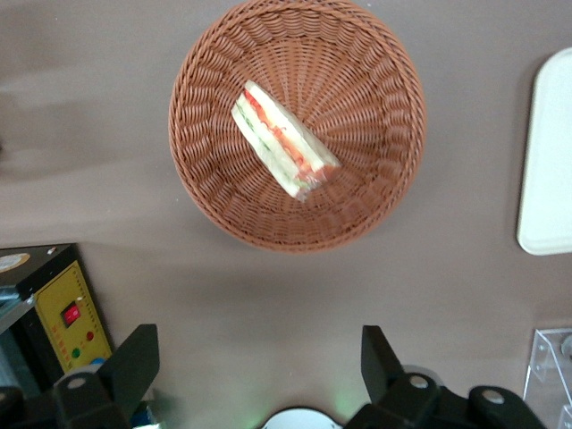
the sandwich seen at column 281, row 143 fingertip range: 22.9 cm
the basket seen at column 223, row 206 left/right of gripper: Left
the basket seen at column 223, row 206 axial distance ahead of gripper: 29.1 cm
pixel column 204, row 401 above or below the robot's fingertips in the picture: Below
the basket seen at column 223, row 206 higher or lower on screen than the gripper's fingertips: Higher
